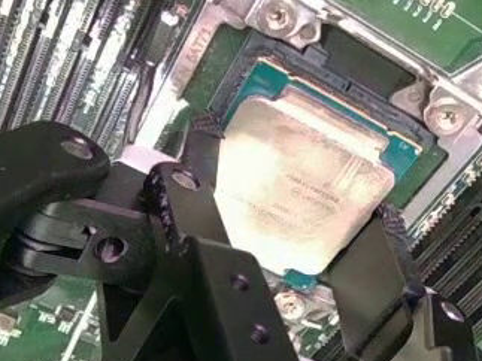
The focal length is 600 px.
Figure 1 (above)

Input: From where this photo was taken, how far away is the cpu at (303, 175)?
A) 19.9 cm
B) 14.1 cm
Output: B
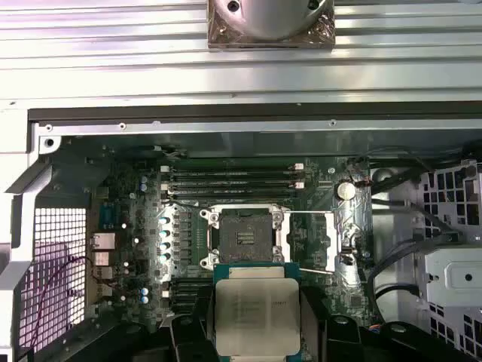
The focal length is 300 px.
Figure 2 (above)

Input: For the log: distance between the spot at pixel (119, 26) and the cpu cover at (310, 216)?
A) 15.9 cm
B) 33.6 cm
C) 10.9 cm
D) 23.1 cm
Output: B
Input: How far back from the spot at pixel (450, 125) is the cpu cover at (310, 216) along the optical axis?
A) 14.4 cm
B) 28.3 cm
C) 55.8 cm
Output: A
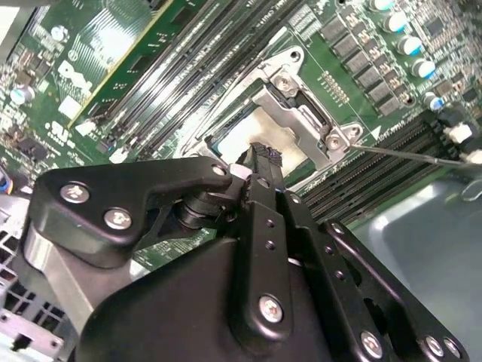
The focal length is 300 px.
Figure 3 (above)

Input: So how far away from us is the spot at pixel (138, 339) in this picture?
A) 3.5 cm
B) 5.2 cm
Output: B
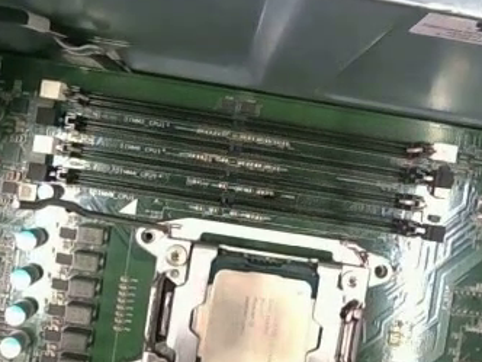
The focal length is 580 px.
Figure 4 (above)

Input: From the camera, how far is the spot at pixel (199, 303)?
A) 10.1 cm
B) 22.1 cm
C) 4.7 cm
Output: B
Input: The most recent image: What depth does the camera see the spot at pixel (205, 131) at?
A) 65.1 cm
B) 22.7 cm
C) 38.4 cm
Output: B
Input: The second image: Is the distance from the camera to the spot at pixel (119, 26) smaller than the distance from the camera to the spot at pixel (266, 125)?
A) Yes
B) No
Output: B
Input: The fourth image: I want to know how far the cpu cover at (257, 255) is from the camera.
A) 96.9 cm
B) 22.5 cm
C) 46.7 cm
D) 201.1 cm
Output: B
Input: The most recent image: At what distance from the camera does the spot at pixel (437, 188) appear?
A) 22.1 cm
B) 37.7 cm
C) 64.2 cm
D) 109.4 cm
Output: A
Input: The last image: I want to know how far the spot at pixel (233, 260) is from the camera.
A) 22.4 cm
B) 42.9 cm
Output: A
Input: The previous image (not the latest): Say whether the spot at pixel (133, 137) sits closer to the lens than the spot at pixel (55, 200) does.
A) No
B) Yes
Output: A
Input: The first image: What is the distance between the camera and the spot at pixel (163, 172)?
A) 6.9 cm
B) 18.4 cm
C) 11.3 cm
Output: C
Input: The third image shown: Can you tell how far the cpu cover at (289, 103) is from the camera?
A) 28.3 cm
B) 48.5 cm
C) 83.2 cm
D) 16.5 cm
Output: D
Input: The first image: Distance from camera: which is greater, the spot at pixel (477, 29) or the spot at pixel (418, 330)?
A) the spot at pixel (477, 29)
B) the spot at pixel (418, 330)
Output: A
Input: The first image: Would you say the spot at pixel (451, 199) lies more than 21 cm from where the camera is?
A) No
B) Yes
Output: A
